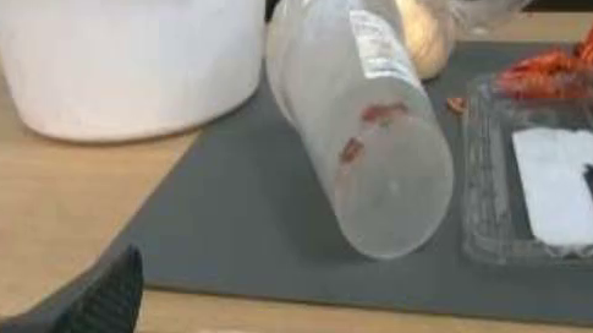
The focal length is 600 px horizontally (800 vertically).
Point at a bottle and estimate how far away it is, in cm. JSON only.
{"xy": [358, 101], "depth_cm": 27.1}
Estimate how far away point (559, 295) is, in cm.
25.7
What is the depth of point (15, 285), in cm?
28.3
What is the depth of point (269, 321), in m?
0.252
